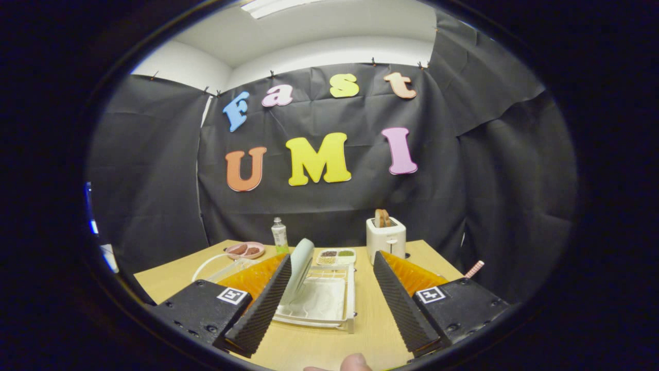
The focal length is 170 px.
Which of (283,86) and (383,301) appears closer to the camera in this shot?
(383,301)

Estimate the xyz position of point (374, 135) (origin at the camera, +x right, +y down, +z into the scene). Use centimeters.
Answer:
(23.3, -36.5, 90.9)

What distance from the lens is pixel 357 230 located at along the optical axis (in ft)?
2.967

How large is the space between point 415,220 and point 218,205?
4.164 ft

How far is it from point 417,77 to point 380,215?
1.182 meters

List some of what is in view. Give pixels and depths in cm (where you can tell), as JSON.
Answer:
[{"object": "small divided tray", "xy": [337, 256], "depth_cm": 67.4}, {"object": "pale plate", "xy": [299, 267]}, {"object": "pink dish", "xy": [245, 250], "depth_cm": 71.1}, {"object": "toaster", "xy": [385, 237], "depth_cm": 53.6}, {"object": "white dish rack", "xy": [321, 301], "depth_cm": 34.1}, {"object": "bottle", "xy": [279, 235], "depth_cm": 65.6}]

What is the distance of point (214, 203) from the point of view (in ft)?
2.992

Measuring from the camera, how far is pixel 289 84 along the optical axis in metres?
0.938

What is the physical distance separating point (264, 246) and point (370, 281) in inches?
25.75

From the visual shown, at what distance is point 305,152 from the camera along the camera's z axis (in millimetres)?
938

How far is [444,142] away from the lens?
0.825 m

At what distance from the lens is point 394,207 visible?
89.9 cm

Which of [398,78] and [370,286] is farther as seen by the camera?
[398,78]

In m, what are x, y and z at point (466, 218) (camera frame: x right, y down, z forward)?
(0.845, 0.211, 0.794)

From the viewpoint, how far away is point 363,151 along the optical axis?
2.997 ft

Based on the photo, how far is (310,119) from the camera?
0.935 meters

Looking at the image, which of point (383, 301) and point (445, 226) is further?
point (445, 226)

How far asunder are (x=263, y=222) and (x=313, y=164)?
0.510m
